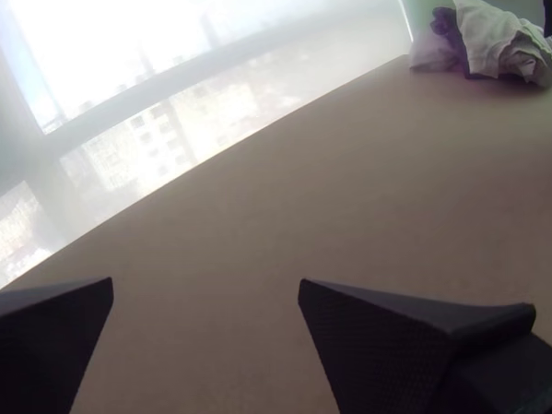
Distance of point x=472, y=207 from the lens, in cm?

23.8

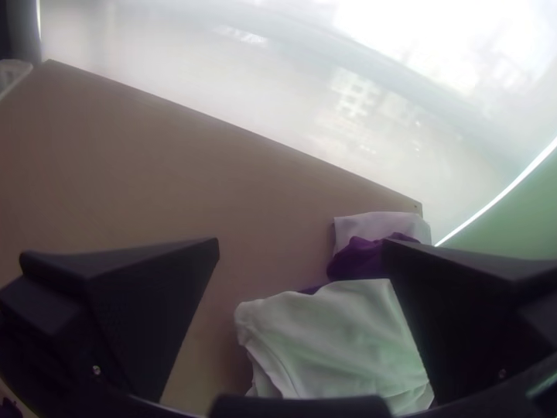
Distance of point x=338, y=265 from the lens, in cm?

29.7

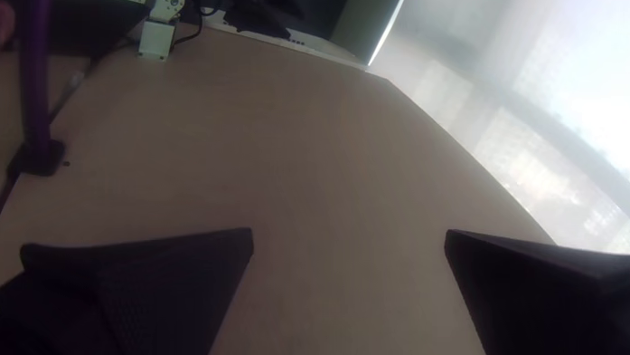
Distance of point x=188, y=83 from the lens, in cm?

42.1

